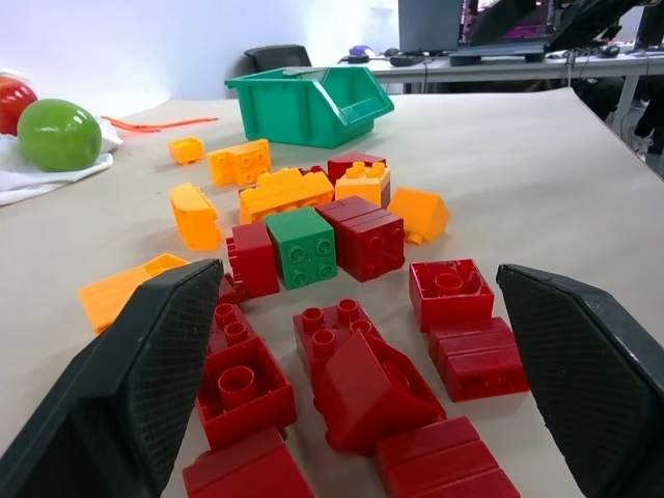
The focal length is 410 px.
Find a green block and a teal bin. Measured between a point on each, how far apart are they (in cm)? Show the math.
Green block: pixel (303, 238), depth ≈ 20.5 cm
Teal bin: pixel (301, 106), depth ≈ 44.9 cm
Difference across the image ≈ 15.4 cm
Depth difference = 44.9 - 20.5 = 24.4 cm
Distance = √(difference across the image² + depth difference²) = √(15.4² + 24.4²) = 28.9 cm
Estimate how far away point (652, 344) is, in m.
0.06
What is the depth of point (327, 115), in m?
0.44
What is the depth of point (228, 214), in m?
0.31
